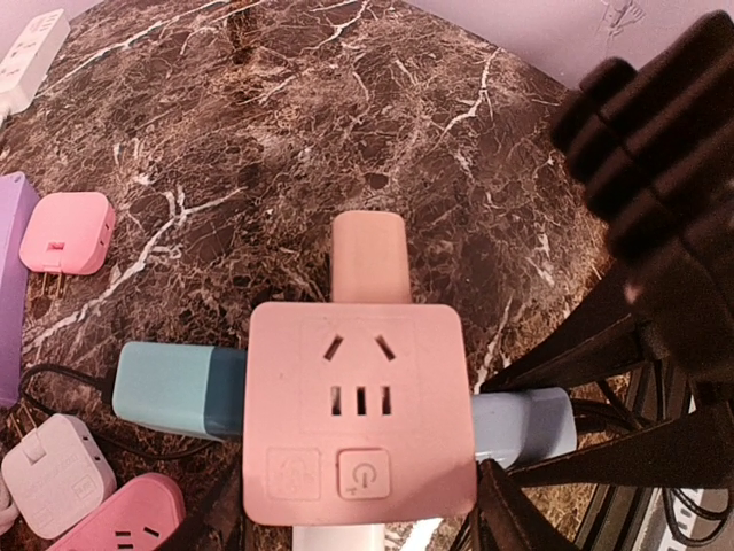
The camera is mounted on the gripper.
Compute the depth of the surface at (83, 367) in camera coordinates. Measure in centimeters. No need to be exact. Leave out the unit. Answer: 19
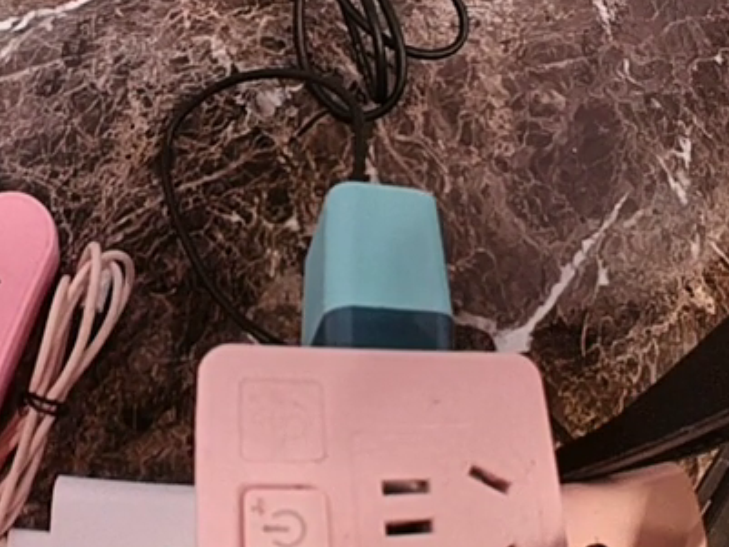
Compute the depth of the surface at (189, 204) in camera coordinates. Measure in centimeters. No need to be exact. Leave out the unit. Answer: 21
